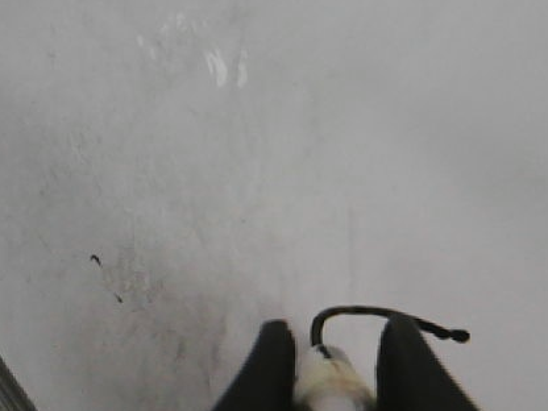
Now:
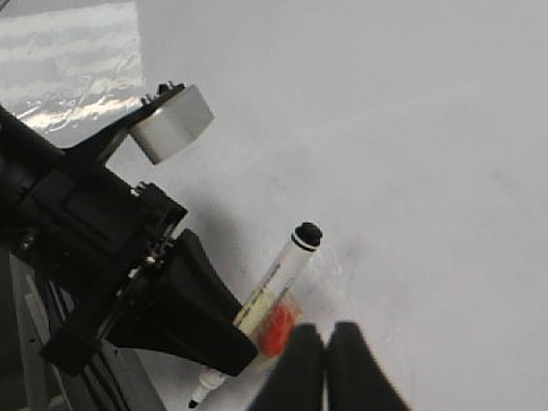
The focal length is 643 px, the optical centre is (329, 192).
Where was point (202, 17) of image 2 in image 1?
out of view
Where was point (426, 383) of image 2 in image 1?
[374, 225]
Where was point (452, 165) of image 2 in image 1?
out of view
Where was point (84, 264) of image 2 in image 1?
moved
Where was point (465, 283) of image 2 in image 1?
[439, 58]
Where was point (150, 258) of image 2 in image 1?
moved
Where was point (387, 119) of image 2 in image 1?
out of view
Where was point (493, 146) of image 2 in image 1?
out of view
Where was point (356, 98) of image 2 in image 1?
out of view
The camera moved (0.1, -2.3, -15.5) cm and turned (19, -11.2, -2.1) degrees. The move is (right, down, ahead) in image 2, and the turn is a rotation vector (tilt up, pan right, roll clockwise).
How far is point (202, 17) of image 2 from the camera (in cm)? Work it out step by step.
In image 1: out of view, so can't triangulate
Depth by eye ≈ 57.9 cm
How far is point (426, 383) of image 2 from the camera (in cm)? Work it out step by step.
In image 1: (374, 225)
Lens distortion: small
With the camera's turn undone = (374, 225) rotated by (-19, 11.2, 2.1) degrees = (508, 461)
Disparity in x = 508 − 426 = 82 px
Pixels from centre = 508 − 329 = 179 px
Depth = (focal length × move right − pixels from centre × move ahead) / disparity = (643 × 0.1 − 179 × (-15.5)) / 82 = (64.3 − (-2774.5)) / 82 = 2838.8 / 82 = 34.6 cm
